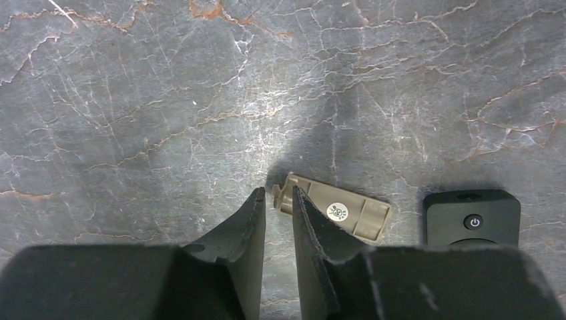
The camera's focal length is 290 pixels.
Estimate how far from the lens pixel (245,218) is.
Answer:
roughly 0.101 meters
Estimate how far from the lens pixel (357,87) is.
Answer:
roughly 0.133 meters
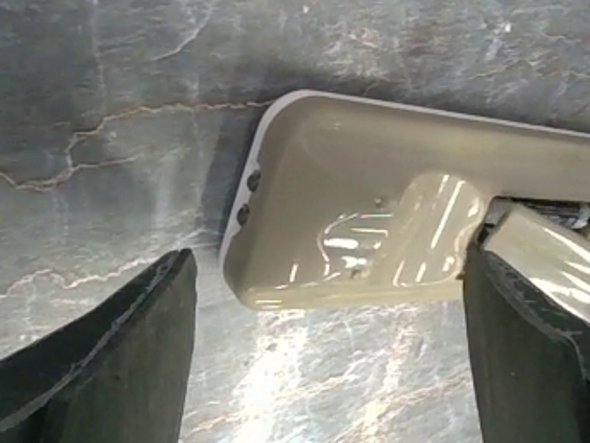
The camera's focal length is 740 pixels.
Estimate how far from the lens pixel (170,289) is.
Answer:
roughly 0.125 meters
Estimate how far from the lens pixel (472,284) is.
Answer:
roughly 0.137 meters
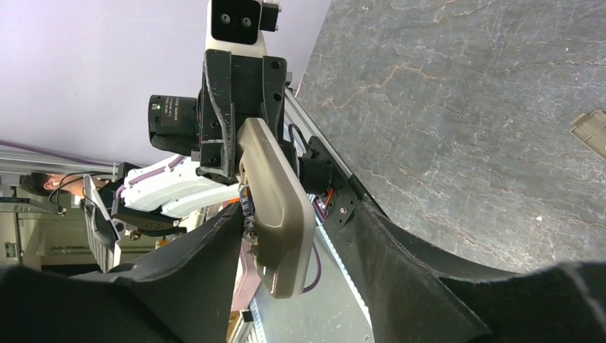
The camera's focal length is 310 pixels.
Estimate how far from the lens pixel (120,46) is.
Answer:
roughly 0.592 meters
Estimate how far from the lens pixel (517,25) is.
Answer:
roughly 0.303 meters
